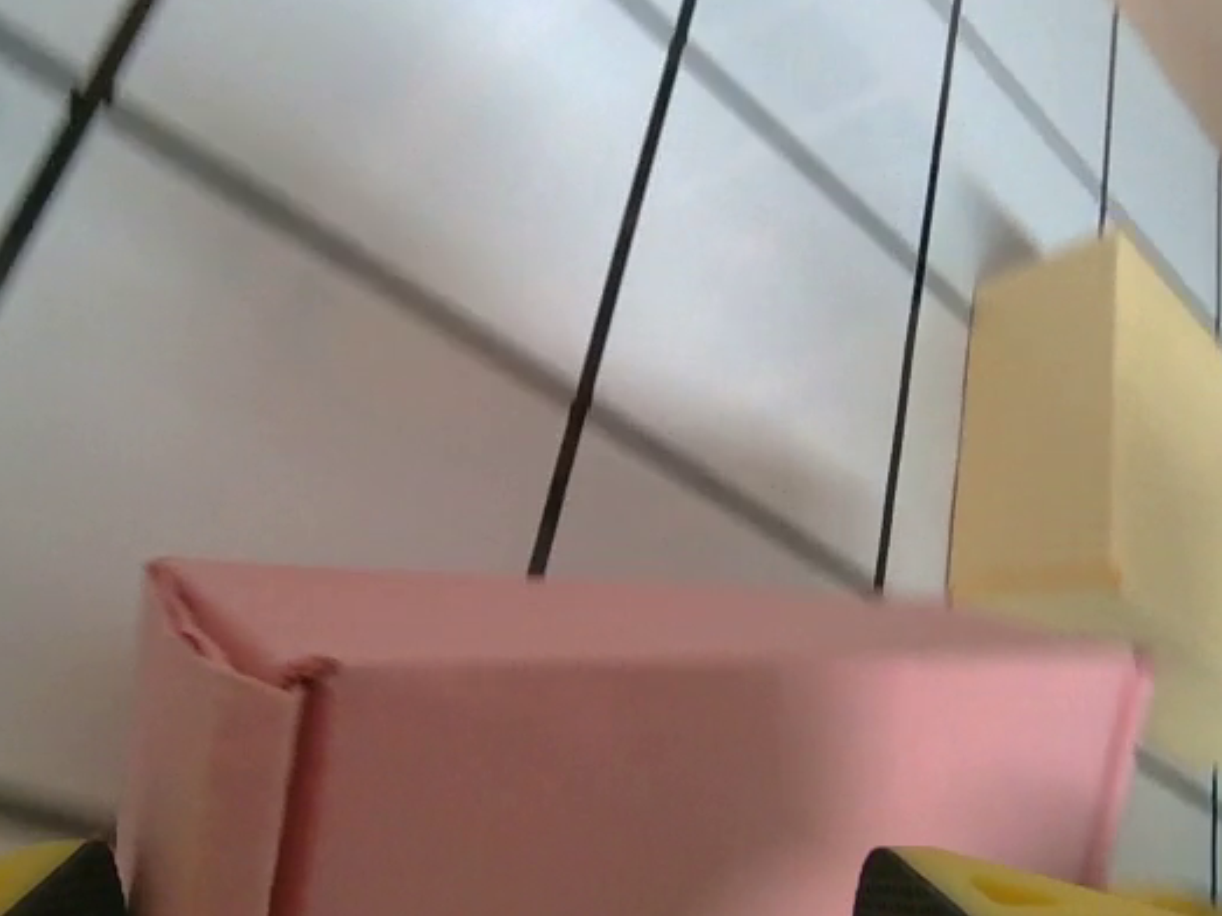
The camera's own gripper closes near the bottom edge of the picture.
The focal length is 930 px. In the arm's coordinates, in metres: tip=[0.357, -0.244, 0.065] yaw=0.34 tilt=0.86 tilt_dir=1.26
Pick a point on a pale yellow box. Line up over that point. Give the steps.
Pale yellow box: at (1092, 501)
Where the gripper would land: (273, 835)
Error right in the picture ~ 0.189 m
Error up in the picture ~ 0.070 m
Picture right, in the arm's axes = (cos(yaw), sin(yaw)) = (cos(0.34), sin(0.34)) = (0.943, 0.333)
Picture up, in the arm's axes = (-sin(yaw), cos(yaw)) = (-0.333, 0.943)
Move = error right * picture right + error up * picture up = 0.189 * (0.943, 0.333) + 0.070 * (-0.333, 0.943) = (0.155, 0.129) m
New position = tip + move = (0.357, -0.244) + (0.155, 0.129) = (0.512, -0.115) m
Length of the move = sqrt(0.155**2 + 0.129**2) = 0.202 m
Already lined up (within 0.02 m)? 0.202 >= 0.02, so no
